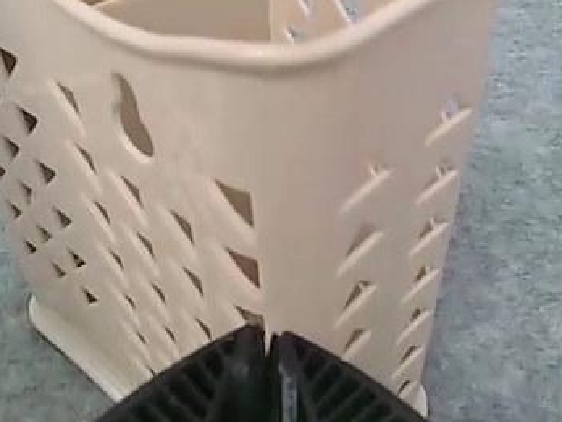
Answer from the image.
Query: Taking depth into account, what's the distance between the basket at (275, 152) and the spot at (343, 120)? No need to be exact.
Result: 1 centimeter
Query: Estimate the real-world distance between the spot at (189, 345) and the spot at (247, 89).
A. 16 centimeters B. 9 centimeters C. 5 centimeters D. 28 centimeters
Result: B
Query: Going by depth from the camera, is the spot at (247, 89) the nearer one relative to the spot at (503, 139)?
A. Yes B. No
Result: A
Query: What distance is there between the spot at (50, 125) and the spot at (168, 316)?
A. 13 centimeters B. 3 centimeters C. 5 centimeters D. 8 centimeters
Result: C
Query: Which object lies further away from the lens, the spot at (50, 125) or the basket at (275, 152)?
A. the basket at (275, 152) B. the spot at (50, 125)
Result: B
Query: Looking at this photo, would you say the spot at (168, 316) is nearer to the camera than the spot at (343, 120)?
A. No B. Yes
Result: A
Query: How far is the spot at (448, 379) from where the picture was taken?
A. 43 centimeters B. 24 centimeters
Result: B
